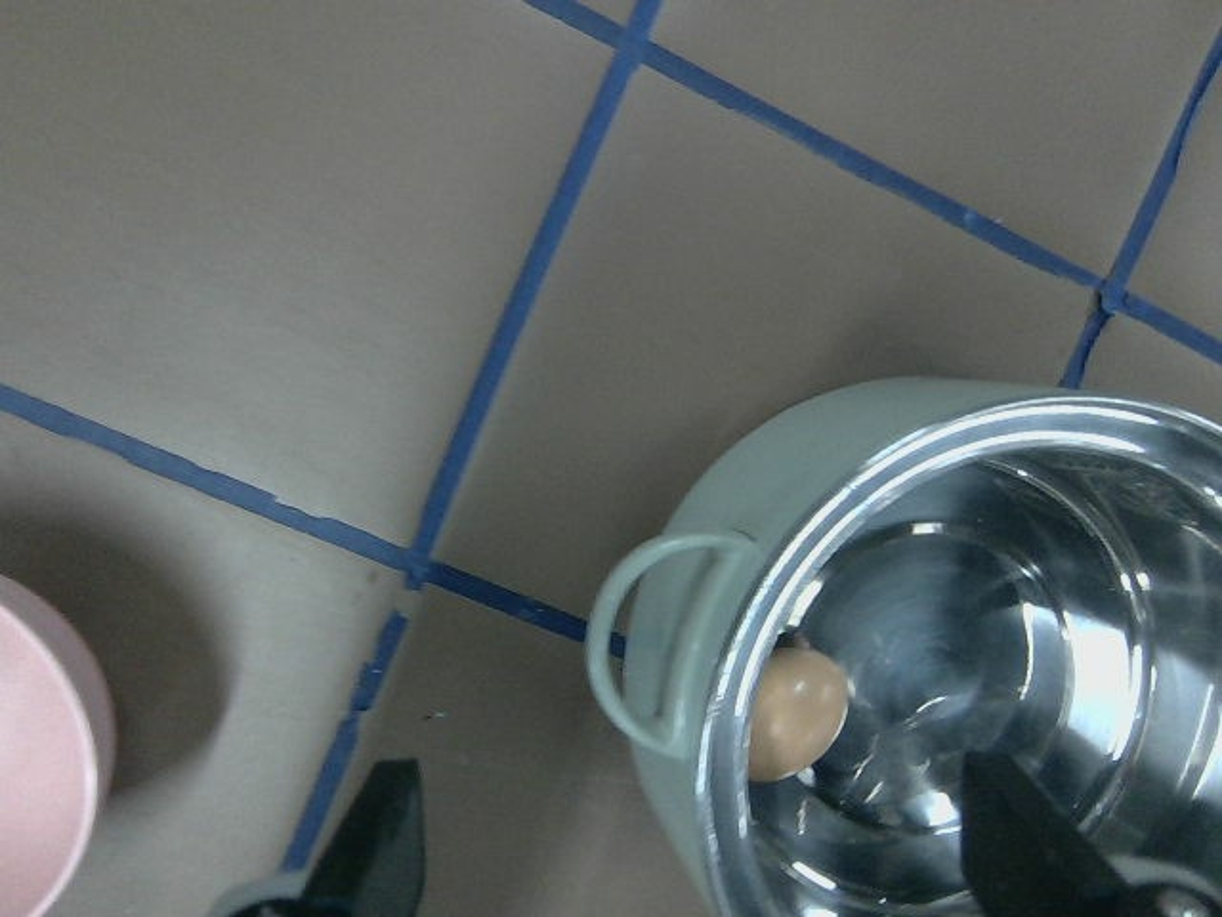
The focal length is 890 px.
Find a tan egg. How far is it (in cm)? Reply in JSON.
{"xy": [799, 711], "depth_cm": 32.6}
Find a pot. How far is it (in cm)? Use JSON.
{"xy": [999, 553], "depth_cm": 36.9}
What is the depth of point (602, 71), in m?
0.371
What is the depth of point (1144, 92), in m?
0.406
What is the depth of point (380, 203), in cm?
36.3
